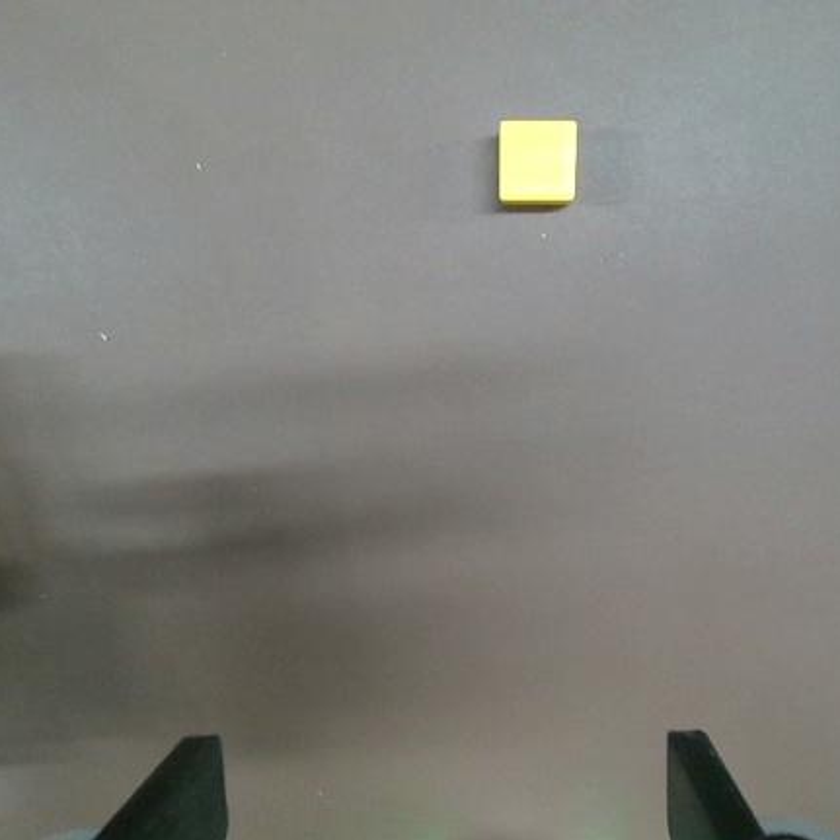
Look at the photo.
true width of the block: 2 in
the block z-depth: 20 in
